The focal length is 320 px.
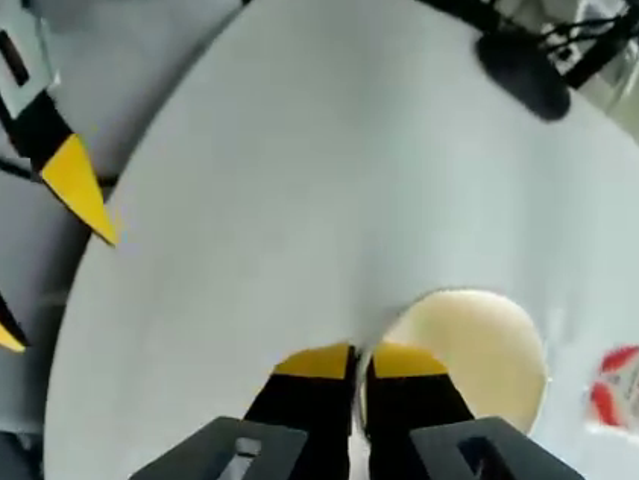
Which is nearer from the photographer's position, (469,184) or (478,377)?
(478,377)

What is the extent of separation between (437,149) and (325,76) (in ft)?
0.299

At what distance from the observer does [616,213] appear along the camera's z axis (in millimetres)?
199

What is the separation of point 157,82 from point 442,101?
0.690 feet

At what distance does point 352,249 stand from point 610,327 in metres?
0.234

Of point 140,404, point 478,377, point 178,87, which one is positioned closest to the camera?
point 478,377

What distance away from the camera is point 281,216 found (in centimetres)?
17.9

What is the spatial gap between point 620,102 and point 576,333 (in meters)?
1.167

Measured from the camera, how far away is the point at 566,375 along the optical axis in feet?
0.559

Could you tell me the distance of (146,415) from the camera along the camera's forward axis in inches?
5.96

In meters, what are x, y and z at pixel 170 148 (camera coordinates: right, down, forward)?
(-0.095, -0.055, 0.182)

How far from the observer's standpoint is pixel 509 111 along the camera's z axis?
20.6 centimetres

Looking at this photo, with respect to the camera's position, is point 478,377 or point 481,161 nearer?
point 478,377

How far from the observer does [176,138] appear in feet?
0.599

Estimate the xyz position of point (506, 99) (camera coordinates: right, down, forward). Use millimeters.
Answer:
(149, -110, 208)

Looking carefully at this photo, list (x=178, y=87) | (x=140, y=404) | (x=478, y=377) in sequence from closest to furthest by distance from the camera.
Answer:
(x=478, y=377)
(x=140, y=404)
(x=178, y=87)

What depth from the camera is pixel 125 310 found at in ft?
0.532

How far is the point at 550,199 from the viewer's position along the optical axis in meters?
0.195

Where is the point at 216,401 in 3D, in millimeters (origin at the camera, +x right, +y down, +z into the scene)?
(-59, 92, 158)

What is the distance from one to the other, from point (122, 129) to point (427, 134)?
8.48 inches

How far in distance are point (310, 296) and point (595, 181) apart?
260 millimetres

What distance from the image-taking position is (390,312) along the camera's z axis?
174 millimetres

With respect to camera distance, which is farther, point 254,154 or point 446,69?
point 446,69
